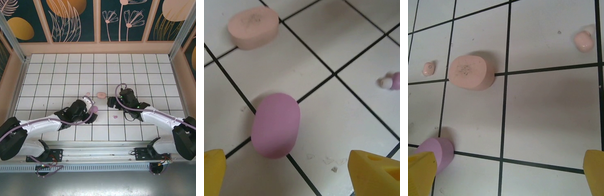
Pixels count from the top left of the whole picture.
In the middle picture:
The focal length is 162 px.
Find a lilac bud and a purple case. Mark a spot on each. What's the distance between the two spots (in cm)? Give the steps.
Lilac bud: at (398, 79), depth: about 17.5 cm
Purple case: at (275, 124), depth: about 14.4 cm
Gap across the image: about 13.9 cm
Depth gap = 17.5 - 14.4 = 3.1 cm
Total distance = sqrt(gap across the image^2 + depth gap^2) = sqrt(13.9^2 + 3.1^2) = 14.2 cm
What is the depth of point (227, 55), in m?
0.192
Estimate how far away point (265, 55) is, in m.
0.194
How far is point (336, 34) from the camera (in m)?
0.210
